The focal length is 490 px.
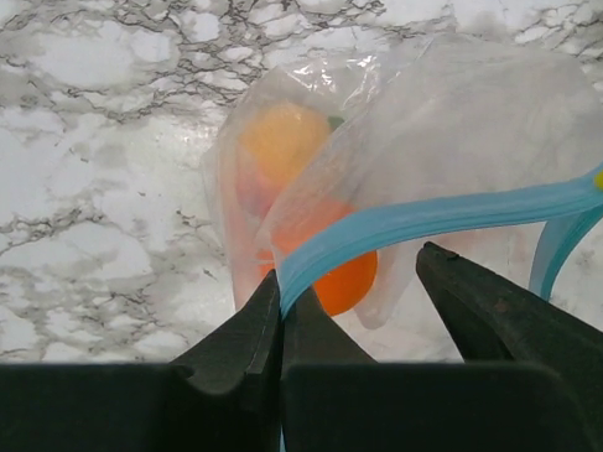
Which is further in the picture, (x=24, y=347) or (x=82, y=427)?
(x=24, y=347)

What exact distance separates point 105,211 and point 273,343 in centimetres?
35.1

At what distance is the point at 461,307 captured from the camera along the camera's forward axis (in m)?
0.103

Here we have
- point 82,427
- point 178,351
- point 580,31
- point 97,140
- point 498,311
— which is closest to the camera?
point 82,427

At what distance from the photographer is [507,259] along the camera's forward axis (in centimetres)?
38.2

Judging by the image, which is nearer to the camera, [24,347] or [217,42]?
[217,42]

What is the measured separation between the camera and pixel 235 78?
375 millimetres

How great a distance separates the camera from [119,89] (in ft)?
1.260

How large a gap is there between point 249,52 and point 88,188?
0.563 ft

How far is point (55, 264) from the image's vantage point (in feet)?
1.355

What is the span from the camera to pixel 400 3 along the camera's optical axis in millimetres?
356

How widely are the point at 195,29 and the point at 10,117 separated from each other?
169mm

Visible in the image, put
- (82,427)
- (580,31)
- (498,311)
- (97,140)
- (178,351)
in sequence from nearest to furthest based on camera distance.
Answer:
(82,427)
(498,311)
(580,31)
(97,140)
(178,351)

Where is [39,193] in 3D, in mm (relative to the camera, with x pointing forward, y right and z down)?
(404, -218, -27)

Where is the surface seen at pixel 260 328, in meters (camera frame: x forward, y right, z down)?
(0.096, -0.008, 0.020)

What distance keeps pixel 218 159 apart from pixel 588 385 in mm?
347

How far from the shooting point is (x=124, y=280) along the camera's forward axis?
0.410 metres

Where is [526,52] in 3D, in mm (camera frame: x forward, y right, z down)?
(355, 168, -130)

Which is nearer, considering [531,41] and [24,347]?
[531,41]

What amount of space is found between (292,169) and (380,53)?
110 millimetres

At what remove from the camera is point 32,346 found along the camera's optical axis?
0.428m

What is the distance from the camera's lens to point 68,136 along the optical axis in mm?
393

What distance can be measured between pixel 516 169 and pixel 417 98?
9.4 centimetres
